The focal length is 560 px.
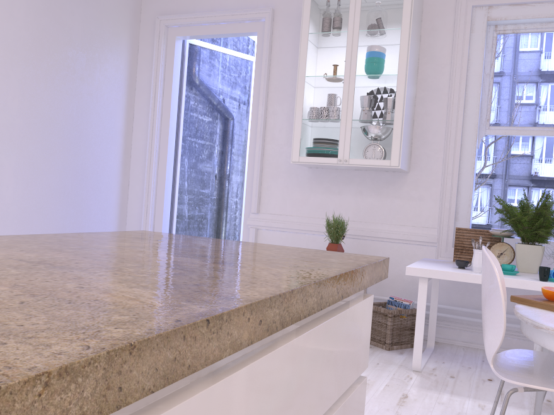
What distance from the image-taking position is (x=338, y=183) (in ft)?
14.7

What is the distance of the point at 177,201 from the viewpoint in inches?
211

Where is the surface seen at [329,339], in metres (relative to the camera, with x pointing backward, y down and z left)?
(-0.84, 0.20, -0.08)

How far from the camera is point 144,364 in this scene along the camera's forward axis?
40 cm

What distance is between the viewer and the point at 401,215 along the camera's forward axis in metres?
4.30

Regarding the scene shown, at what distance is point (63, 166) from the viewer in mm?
4480

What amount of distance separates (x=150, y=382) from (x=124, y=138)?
4.99 m

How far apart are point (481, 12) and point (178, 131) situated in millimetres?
2815

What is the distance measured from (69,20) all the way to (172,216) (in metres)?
1.94

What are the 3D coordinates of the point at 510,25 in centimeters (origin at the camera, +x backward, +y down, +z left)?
(-415, -134, -172)

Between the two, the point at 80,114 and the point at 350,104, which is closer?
the point at 350,104

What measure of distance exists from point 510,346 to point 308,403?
365 cm

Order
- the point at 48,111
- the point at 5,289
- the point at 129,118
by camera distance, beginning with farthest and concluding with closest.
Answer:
1. the point at 129,118
2. the point at 48,111
3. the point at 5,289

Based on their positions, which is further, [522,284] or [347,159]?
[347,159]

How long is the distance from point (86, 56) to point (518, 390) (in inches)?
163

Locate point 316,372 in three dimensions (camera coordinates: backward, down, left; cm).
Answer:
(-80, 24, -6)

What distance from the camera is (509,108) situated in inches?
164

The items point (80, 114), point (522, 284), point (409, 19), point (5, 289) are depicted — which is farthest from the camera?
point (80, 114)

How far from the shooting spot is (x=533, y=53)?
410 cm

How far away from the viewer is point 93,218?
4858 millimetres

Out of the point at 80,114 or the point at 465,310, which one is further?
the point at 80,114

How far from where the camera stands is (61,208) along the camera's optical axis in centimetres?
450

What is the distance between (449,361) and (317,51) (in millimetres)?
2357
